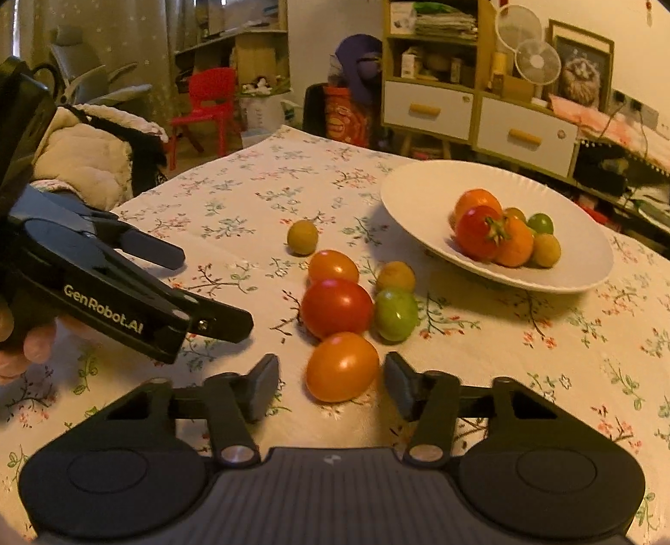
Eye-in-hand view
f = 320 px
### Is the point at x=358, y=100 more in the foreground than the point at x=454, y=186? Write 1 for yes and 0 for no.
0

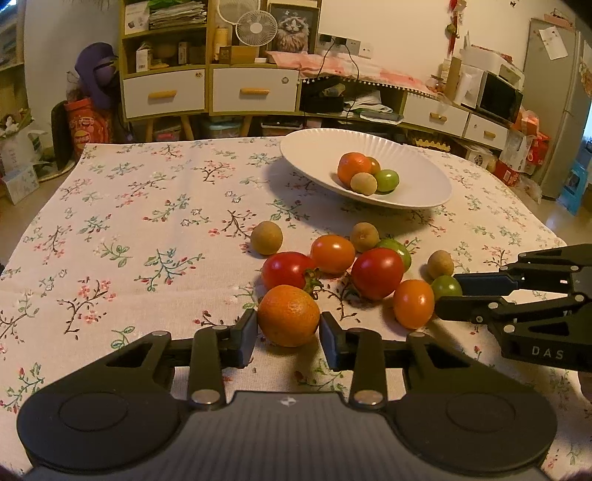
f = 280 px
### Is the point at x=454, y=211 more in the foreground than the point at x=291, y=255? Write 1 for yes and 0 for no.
0

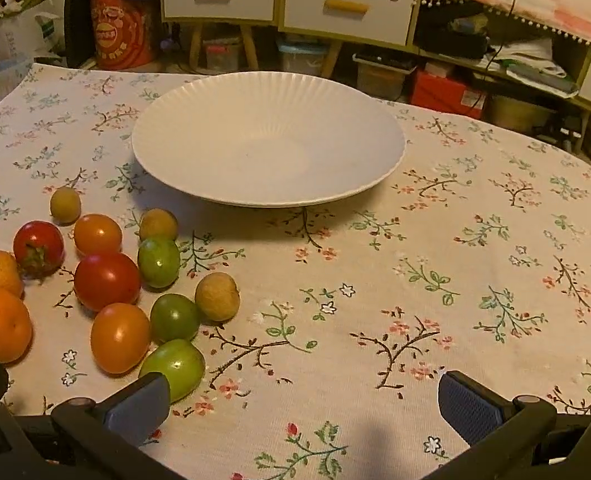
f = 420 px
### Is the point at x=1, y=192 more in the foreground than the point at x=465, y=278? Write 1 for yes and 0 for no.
0

